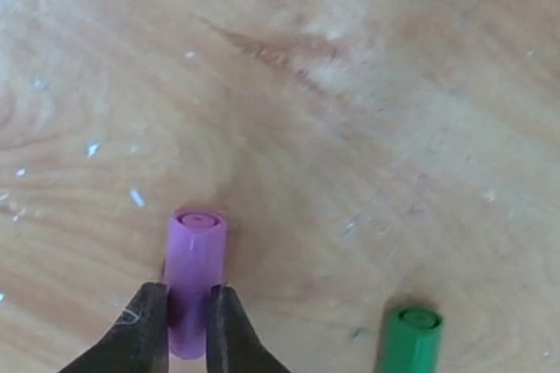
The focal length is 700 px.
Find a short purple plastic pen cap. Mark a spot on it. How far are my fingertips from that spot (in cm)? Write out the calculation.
Where the fingertips would meet: pixel (191, 305), depth ≈ 14.9 cm
Short purple plastic pen cap: pixel (195, 247), depth ≈ 14.4 cm
Ahead = object depth - fingertip depth = 14.4 - 14.9 = -0.5 cm
Right of the fingertips ≈ 0.1 cm
Down from the fingertips ≈ -1.3 cm
Total distance = sqrt(ahead^2 + right^2 + down^2) = sqrt((-0.5)^2 + 0.1^2 + (-1.3)^2) = 1.4 cm
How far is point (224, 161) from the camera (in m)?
0.14
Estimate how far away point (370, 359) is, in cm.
16.3
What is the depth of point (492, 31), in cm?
13.6
